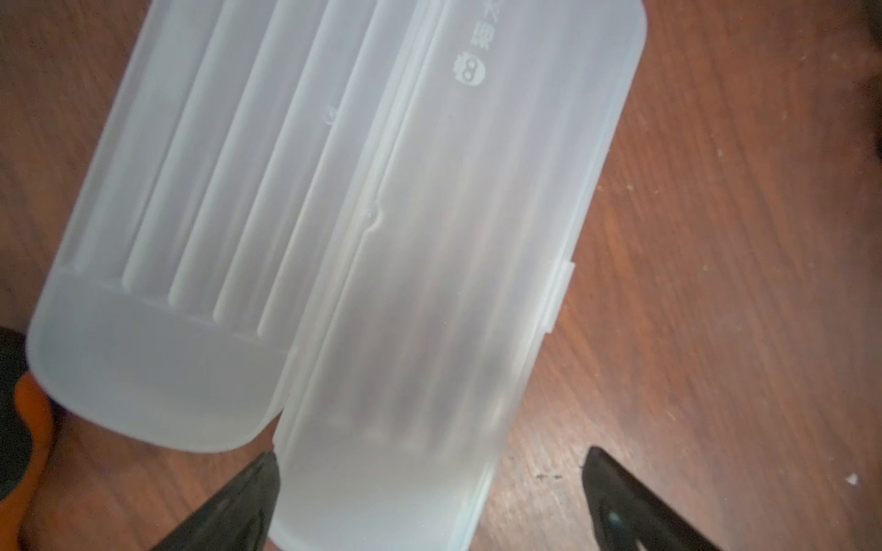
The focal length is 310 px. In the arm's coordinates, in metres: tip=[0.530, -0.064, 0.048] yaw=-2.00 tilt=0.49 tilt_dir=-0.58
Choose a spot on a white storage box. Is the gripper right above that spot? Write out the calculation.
White storage box: pixel (326, 224)
Where the gripper would land: (430, 427)
Gap right in the picture ≈ -0.038 m
Gap up in the picture ≈ 0.072 m
Picture right, in the arm's axes = (cos(yaw), sin(yaw)) = (cos(-2.00), sin(-2.00)) = (-0.416, -0.909)
Picture up, in the arm's axes = (-sin(yaw), cos(yaw)) = (0.909, -0.416)
Move = gap right × picture right + gap up × picture up = -0.038 × (-0.416, -0.909) + 0.072 × (0.909, -0.416) = (0.081, 0.005) m
Goal = tip + move = (0.530, -0.064) + (0.081, 0.005) = (0.611, -0.059) m
Distance to move = √(0.081² + 0.005²) = 0.081 m
Lined up (within 0.02 m)? 0.081 ≥ 0.02, so no
